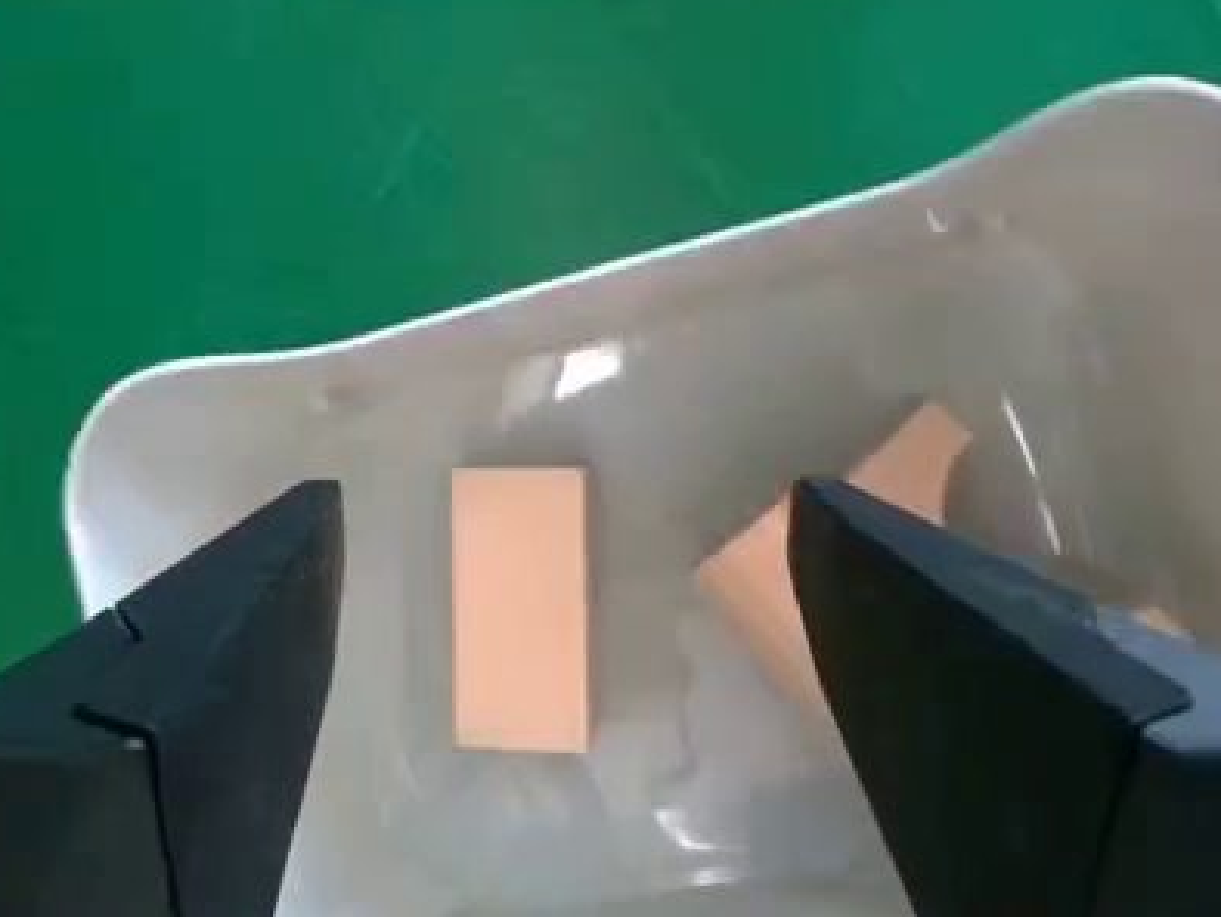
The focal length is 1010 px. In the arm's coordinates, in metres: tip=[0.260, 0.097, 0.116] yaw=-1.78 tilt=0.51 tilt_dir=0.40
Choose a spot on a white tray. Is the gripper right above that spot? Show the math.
White tray: pixel (1064, 280)
Going straight down, the gripper lands at: (713, 475)
Error right in the image ≈ 0.070 m
Error up in the image ≈ 0.040 m
Image right, in the arm's axes = (cos(yaw), sin(yaw)) = (cos(-1.78), sin(-1.78)) = (-0.208, -0.978)
Image up, in the arm's axes = (-sin(yaw), cos(yaw)) = (0.978, -0.208)
Move = error right × image right + error up × image up = 0.070 × (-0.208, -0.978) + 0.040 × (0.978, -0.208) = (0.025, -0.077) m
New position = tip + move = (0.260, 0.097) + (0.025, -0.077) = (0.285, 0.020) m
Length of the move = √(0.025² + (-0.077)²) = 0.081 m
Lined up (within 0.02 m)? 0.081 ≥ 0.02, so no
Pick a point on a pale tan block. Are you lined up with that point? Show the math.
Pale tan block: pixel (519, 506)
Going straight down, the gripper lands at: (713, 475)
Error right in the image ≈ -0.040 m
Error up in the image ≈ -0.005 m
Image right, in the arm's axes = (cos(yaw), sin(yaw)) = (cos(-1.78), sin(-1.78)) = (-0.208, -0.978)
Image up, in the arm's axes = (-sin(yaw), cos(yaw)) = (0.978, -0.208)
Move = error right × image right + error up × image up = -0.040 × (-0.208, -0.978) + (-0.005) × (0.978, -0.208) = (0.003, 0.040) m
New position = tip + move = (0.260, 0.097) + (0.003, 0.040) = (0.263, 0.137) m
Length of the move = √(0.003² + 0.040²) = 0.040 m
Lined up (within 0.02 m)? 0.040 ≥ 0.02, so no
